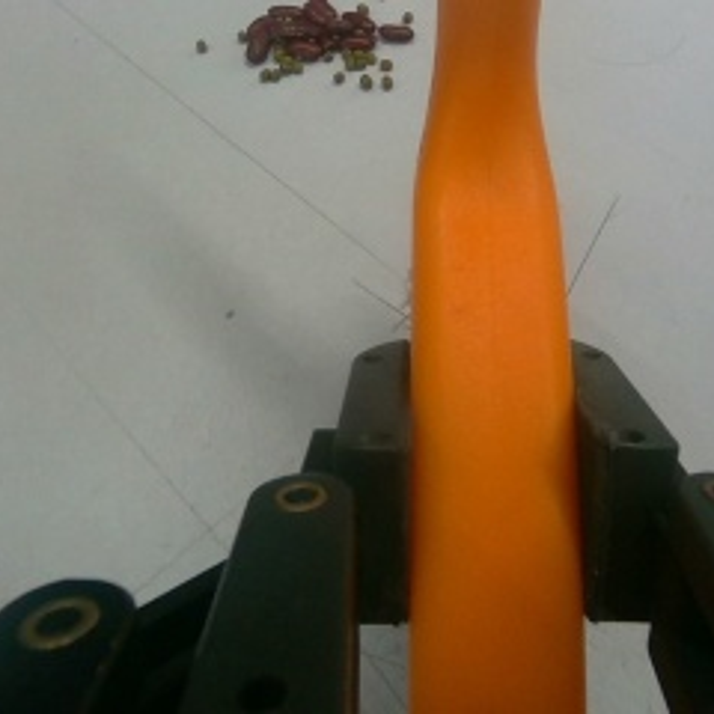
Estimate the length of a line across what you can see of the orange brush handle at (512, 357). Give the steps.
Real size ≈ 2.1 cm
Edges: (415, 357), (569, 357)
Size in pixels = 569 − 415 = 154 px
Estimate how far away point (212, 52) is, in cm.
26.6
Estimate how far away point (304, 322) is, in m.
0.20
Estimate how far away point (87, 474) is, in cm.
17.6
